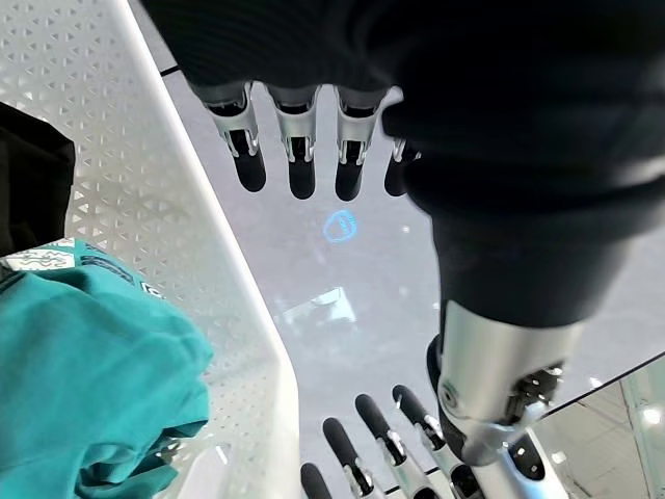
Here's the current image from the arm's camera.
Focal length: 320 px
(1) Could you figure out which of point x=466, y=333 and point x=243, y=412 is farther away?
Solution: point x=243, y=412
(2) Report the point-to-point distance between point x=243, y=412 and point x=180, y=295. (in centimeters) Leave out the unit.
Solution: 9.7
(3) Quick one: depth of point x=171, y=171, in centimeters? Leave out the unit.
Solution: 23.9
